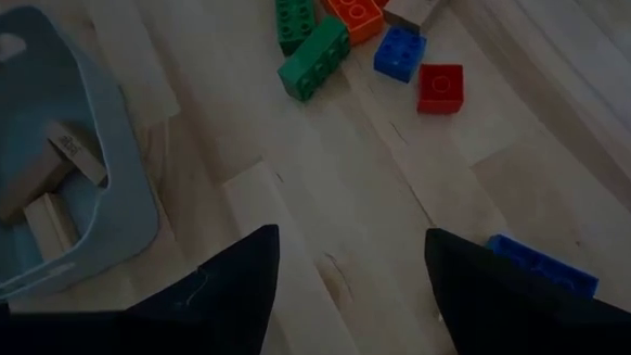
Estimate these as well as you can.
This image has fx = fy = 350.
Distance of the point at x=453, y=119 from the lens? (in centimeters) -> about 27.8 cm
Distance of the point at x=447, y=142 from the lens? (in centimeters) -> about 27.4 cm
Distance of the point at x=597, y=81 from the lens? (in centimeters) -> about 26.9 cm
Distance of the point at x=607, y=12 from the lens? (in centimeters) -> about 28.2 cm
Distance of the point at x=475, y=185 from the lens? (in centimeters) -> about 26.3 cm
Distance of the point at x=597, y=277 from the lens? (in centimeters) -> about 23.5 cm
